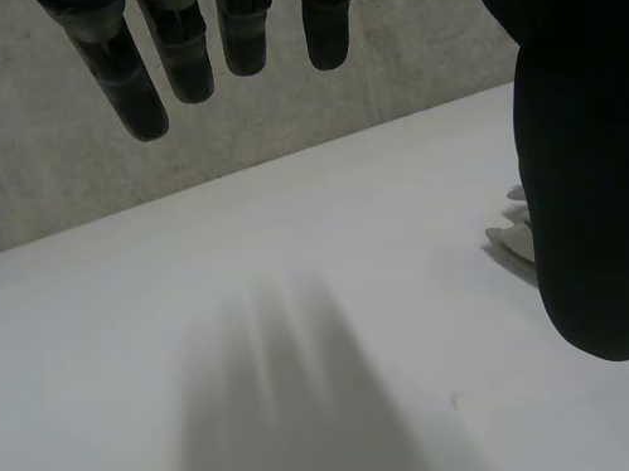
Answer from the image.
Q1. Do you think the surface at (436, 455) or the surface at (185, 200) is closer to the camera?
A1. The surface at (436, 455)

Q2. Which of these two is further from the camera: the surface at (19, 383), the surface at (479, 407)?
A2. The surface at (19, 383)

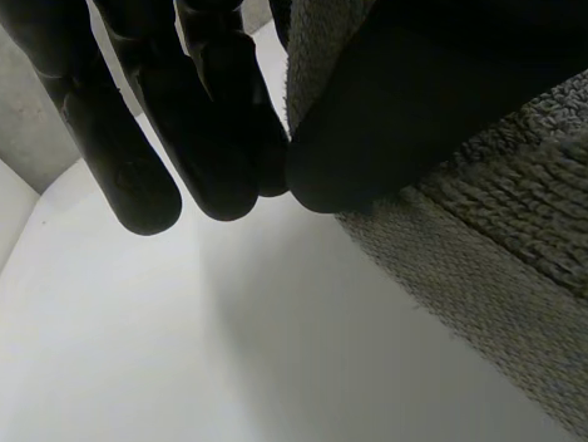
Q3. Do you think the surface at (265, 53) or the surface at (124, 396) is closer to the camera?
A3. The surface at (124, 396)

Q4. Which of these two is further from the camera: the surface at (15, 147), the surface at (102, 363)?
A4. The surface at (15, 147)

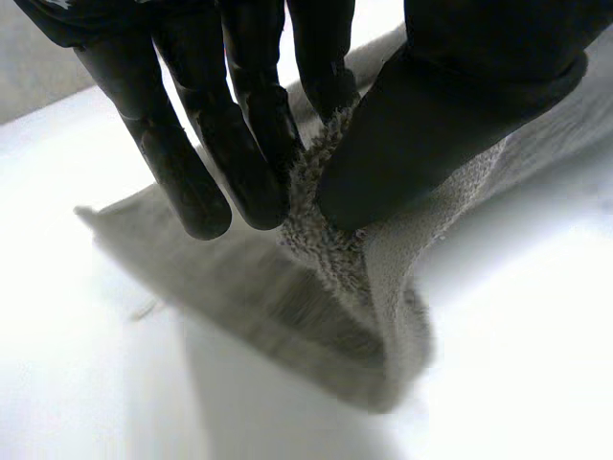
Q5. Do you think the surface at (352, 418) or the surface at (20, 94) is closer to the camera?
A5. The surface at (352, 418)

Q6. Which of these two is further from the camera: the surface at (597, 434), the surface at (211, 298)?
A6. The surface at (211, 298)

